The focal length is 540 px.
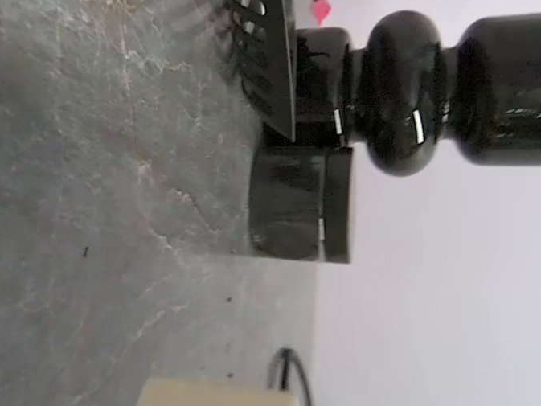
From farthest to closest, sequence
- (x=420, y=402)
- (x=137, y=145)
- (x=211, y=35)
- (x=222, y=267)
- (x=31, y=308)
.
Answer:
(x=420, y=402)
(x=222, y=267)
(x=211, y=35)
(x=137, y=145)
(x=31, y=308)

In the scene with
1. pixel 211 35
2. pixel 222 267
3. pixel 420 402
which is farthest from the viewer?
pixel 420 402

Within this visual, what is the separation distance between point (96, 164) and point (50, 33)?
3.8cm

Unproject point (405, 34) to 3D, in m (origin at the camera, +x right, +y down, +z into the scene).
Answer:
(0.080, -0.098, 0.349)

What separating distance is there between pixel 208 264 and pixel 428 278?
0.522 metres

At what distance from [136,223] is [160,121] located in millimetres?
39

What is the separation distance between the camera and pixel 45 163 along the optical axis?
0.125 m

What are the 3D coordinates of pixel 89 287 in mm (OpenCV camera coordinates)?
(-51, 22, 147)

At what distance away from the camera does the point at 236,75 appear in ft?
0.964

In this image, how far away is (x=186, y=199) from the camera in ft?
0.726

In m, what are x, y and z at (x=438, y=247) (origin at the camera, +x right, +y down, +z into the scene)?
(0.205, 0.051, 0.731)

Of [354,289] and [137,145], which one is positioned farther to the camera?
[354,289]

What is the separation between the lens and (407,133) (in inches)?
13.77

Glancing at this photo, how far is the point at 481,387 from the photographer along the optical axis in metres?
0.698

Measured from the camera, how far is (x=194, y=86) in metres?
0.228

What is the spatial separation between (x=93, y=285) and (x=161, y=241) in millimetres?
49

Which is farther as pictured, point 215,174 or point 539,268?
point 539,268

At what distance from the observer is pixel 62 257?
13.3cm

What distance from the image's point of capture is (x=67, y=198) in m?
0.135

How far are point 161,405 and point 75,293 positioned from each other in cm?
6.3

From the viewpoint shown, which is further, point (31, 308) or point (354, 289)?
point (354, 289)

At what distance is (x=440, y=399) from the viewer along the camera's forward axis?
27.45 inches
